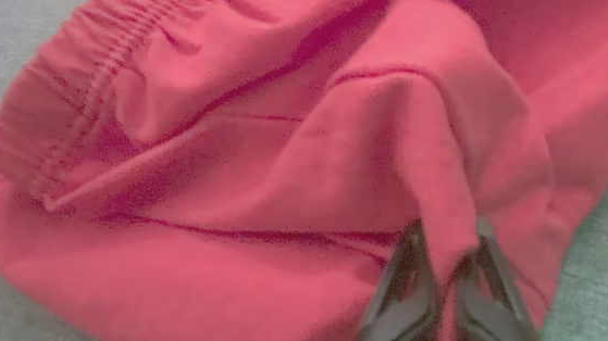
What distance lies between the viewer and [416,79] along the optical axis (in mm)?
87

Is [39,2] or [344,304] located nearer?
[344,304]

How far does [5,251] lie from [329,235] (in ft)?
0.242

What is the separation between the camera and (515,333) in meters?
0.067

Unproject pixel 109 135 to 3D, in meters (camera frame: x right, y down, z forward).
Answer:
(-0.041, -0.007, 0.130)

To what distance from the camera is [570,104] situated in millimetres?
103

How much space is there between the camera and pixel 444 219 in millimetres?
84

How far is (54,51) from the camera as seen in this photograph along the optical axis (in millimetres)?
130

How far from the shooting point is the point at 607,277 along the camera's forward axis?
10.3 cm

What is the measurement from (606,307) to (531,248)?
0.023 metres

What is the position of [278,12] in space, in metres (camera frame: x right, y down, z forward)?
(-0.005, -0.034, 0.121)

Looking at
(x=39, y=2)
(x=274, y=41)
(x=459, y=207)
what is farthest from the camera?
(x=39, y=2)

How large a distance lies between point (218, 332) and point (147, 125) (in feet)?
0.150

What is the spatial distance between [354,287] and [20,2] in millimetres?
252

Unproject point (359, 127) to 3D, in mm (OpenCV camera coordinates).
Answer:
(10, -7, 94)

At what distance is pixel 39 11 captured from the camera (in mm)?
272

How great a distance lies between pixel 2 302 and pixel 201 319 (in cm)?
7.4

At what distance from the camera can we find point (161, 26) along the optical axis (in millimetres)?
129

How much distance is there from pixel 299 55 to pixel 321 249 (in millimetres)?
41

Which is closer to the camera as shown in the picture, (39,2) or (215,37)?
(215,37)

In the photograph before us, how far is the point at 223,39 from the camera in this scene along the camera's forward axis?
0.397 ft

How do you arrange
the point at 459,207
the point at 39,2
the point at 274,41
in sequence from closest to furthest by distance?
the point at 459,207 → the point at 274,41 → the point at 39,2

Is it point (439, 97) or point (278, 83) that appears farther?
point (278, 83)
